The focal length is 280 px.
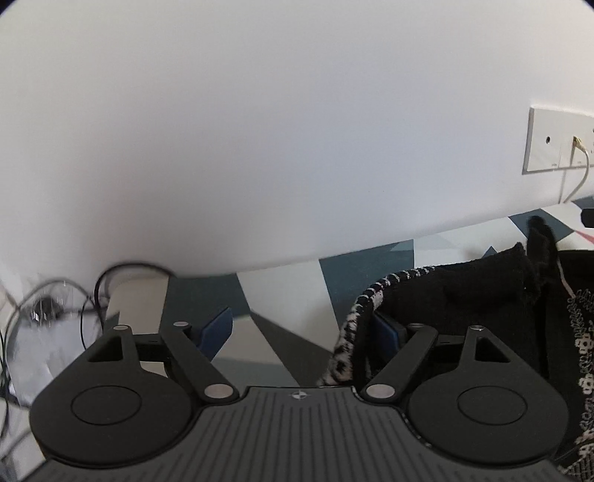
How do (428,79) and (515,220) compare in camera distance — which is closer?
(428,79)

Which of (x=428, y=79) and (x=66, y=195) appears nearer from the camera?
(x=428, y=79)

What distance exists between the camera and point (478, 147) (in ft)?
0.952

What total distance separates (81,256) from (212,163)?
0.953 feet

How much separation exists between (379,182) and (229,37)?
0.801ft

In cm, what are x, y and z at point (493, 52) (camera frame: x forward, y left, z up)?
(21.1, -23.3, 23.1)

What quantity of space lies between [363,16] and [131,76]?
254 mm

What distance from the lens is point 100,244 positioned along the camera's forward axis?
0.352 m

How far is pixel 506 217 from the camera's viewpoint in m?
0.347

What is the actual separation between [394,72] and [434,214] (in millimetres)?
199

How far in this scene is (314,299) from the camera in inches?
10.68

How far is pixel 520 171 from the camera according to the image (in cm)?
30.1

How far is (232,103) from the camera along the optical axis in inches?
10.46

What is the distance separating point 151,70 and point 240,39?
101 millimetres

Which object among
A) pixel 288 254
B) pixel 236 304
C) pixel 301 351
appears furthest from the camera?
pixel 288 254

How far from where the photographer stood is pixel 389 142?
29.8 centimetres

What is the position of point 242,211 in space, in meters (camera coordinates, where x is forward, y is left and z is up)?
(0.348, 0.074, 0.040)

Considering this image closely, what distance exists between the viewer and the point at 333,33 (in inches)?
8.71

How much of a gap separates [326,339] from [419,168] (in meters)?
0.233

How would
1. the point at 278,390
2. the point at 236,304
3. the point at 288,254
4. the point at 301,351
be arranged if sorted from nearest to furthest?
1. the point at 278,390
2. the point at 301,351
3. the point at 236,304
4. the point at 288,254

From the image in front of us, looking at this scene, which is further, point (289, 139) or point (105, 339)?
point (289, 139)

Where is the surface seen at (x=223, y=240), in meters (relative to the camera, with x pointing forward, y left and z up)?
(0.366, 0.104, 0.004)

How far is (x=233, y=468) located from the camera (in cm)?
3.6
